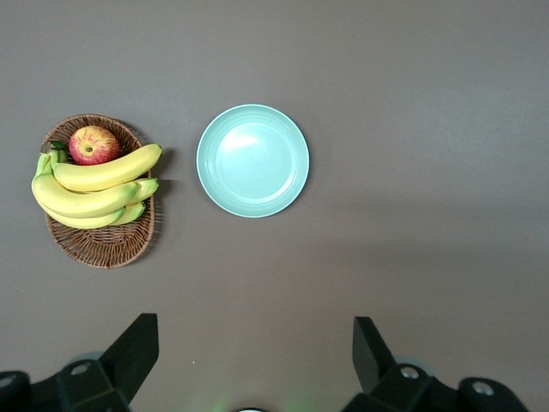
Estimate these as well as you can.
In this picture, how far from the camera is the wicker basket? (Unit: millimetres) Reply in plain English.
As far as I can tell, the wicker basket is 632 millimeters from the camera.
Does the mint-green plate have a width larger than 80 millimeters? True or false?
true
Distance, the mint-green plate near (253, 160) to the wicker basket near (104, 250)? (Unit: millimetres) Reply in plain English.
The Euclidean distance from the mint-green plate to the wicker basket measures 333 millimeters.
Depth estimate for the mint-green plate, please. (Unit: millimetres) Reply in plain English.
The depth of the mint-green plate is 602 millimeters.
